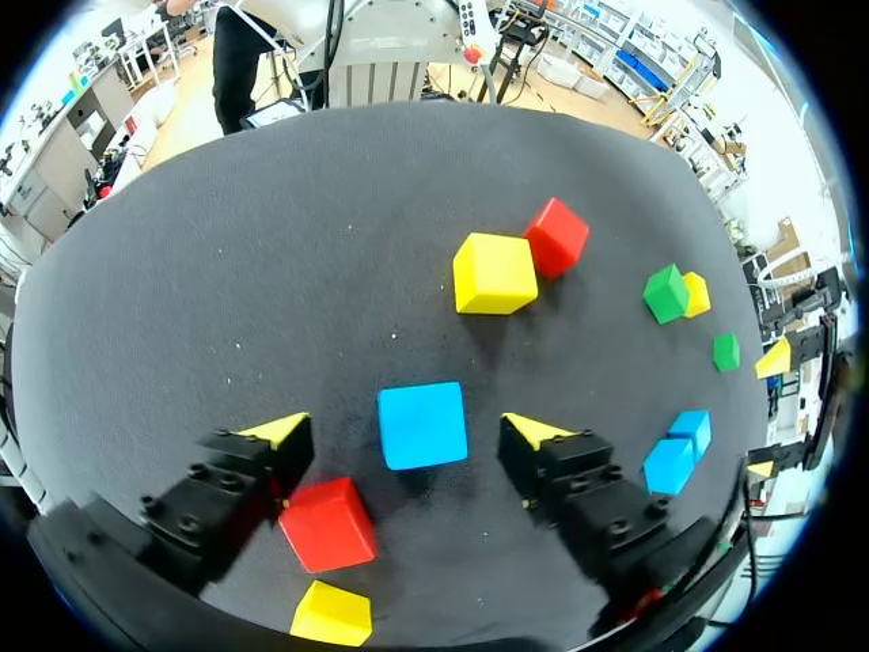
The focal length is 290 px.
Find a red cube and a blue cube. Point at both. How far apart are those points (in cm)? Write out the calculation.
Red cube: pixel (326, 522), depth ≈ 7.9 cm
Blue cube: pixel (420, 425), depth ≈ 9.4 cm
Offset in the image plane ≈ 4.8 cm
Depth offset = 9.4 - 7.9 = 1.5 cm
Total distance = sqrt(offset in the image plane^2 + depth offset^2) = sqrt(4.8^2 + 1.5^2) = 5.0 cm
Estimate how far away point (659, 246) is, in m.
0.188
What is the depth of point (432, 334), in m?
0.136
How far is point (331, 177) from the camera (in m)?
0.156
